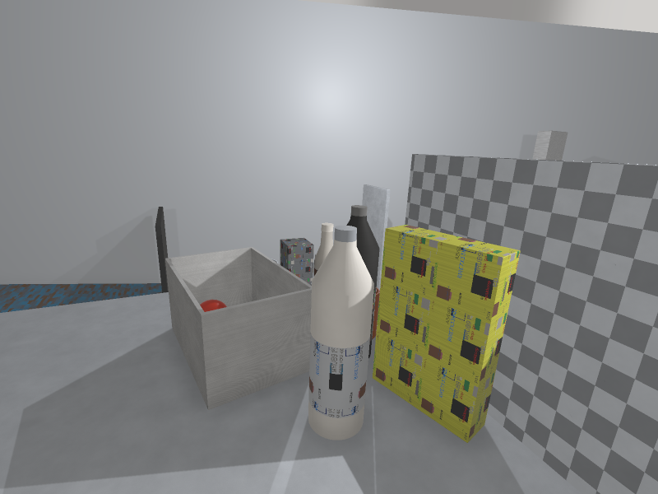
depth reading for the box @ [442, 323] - 50.0 cm.
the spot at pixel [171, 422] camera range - 51.6 cm.
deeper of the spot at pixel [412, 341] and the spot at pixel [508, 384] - The spot at pixel [508, 384].
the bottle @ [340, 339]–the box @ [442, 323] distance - 16.2 cm.
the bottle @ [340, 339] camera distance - 45.0 cm.
